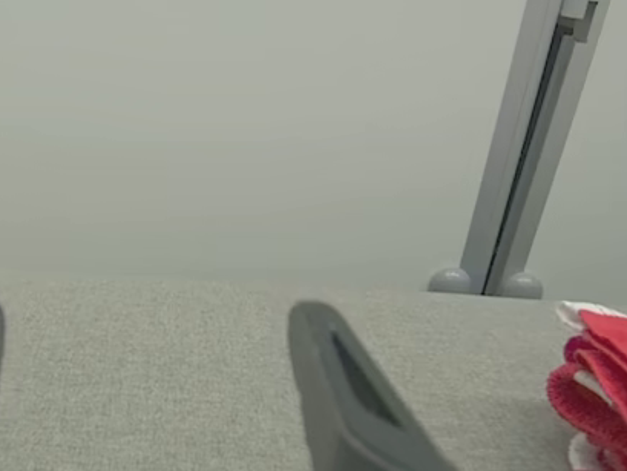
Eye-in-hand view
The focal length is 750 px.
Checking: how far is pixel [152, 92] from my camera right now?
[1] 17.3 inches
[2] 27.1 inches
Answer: 2
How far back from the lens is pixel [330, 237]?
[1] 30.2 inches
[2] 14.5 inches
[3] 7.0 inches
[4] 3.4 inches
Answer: 1
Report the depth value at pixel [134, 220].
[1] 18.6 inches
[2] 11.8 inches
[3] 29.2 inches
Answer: 3
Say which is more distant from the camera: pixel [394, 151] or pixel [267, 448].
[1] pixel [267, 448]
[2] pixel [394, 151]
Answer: 2
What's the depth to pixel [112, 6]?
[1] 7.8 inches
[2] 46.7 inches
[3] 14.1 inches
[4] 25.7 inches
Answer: 4
